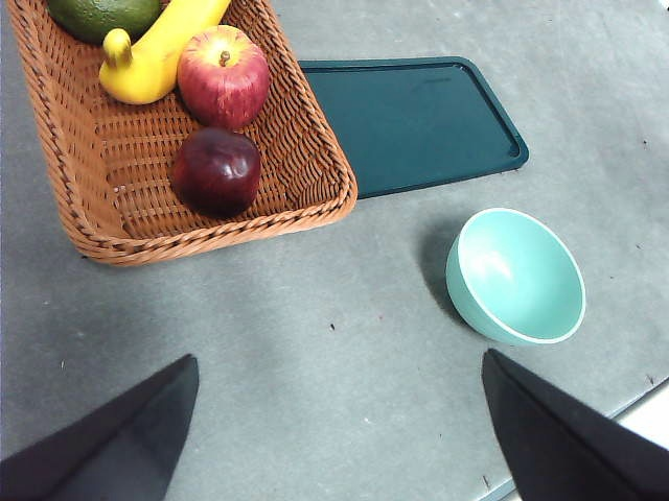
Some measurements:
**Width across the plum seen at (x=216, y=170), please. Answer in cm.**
6.0

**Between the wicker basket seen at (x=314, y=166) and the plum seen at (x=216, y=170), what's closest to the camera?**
plum

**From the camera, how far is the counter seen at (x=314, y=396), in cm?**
33.8

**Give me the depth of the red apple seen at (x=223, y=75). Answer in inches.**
13.8

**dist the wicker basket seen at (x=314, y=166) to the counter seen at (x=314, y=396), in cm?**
17.6

